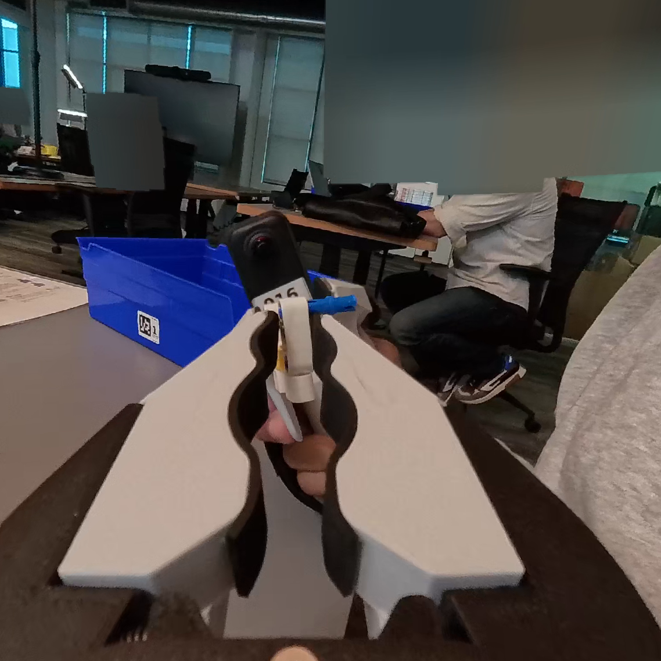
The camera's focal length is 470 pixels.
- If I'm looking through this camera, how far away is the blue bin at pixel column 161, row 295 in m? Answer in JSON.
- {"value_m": 0.493}
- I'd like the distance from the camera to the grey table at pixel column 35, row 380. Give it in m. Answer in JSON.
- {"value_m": 0.419}
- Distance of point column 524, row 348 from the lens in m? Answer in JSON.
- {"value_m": 2.073}
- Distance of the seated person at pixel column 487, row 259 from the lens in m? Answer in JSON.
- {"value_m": 1.950}
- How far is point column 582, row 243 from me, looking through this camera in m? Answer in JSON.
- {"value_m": 1.997}
